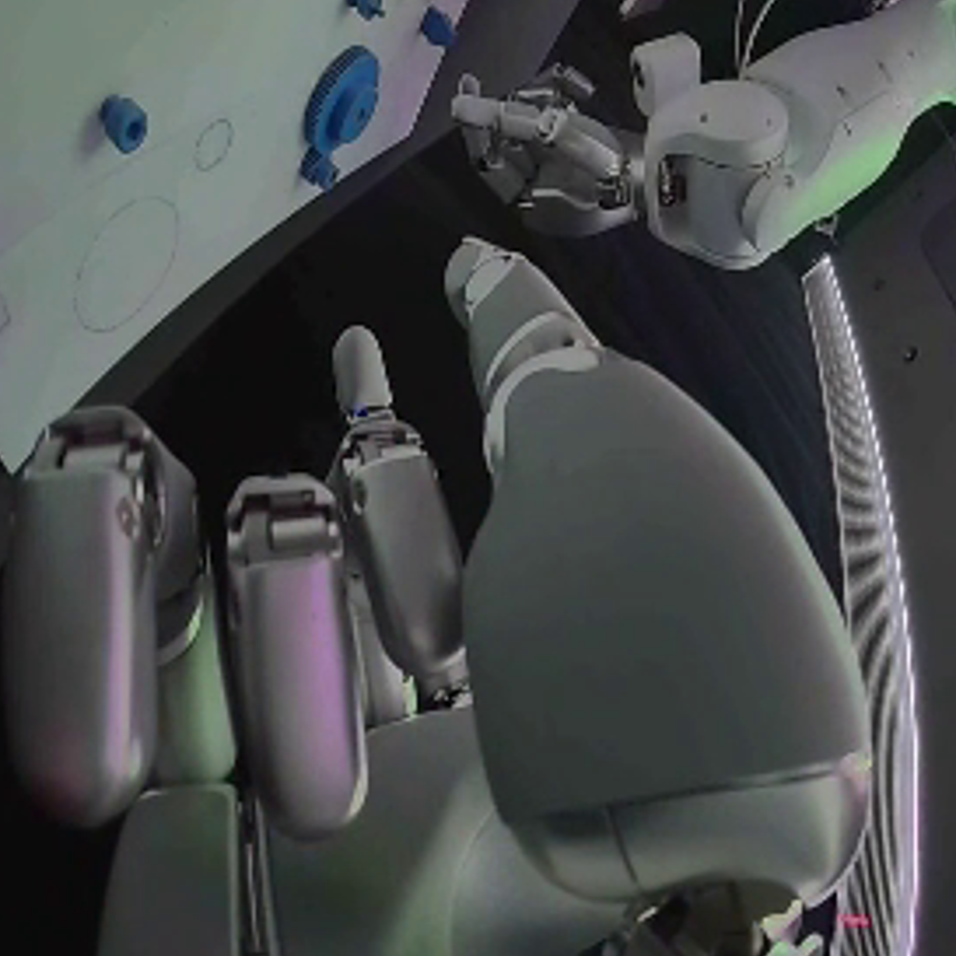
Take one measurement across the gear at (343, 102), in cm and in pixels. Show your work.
Actual span ≈ 7.2 cm
Edge pixels: (302, 165), (374, 57)
Span in the image = √((374 - 302)² + (165 - 57)²) = 130 px
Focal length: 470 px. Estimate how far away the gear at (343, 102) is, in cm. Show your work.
Distance = focal length · actual span / span in the image = 470 · 7.2 / 130 = 26.0 cm
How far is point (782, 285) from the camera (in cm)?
221.0
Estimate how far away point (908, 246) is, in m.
1.855
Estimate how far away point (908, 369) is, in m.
1.506
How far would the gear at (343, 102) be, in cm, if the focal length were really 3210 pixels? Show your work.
Distance = focal length · actual span / span in the image = 3210 · 7.2 / 130 = 177.8 cm
